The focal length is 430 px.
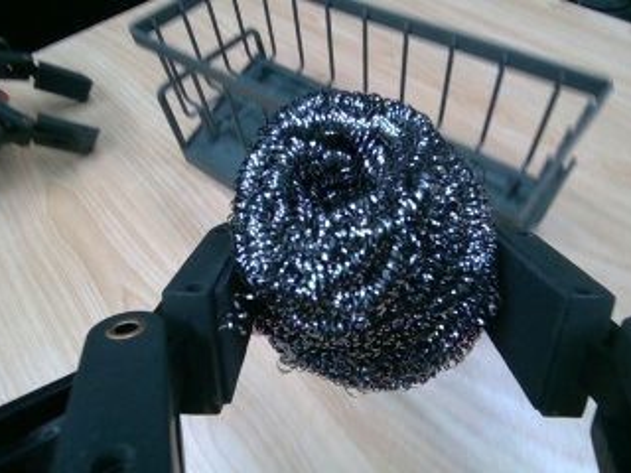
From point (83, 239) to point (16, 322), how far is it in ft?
0.204

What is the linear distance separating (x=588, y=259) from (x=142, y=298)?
0.858 ft

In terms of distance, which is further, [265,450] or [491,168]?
[491,168]

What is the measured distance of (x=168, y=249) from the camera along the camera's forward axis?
27.8 cm

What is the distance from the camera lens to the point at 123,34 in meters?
0.441

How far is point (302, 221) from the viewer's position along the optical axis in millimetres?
79

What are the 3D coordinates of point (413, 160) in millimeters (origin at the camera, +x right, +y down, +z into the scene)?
(18, -14, 80)

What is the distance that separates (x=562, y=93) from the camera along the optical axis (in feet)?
1.063

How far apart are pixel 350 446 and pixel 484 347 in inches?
3.30

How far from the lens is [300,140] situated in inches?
3.35

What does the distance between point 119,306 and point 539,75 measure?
25.5 cm

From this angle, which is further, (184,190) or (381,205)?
(184,190)

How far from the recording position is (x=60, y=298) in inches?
10.45

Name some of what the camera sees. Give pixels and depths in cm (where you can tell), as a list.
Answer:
- basket [519, 194]
- round steel wool scourer [363, 237]: 7.4 cm

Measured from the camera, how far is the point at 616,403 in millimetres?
64

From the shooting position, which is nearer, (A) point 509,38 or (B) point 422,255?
(B) point 422,255

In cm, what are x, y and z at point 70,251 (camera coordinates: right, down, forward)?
(-16.1, 1.0, 28.6)

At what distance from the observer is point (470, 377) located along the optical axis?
8.27 inches
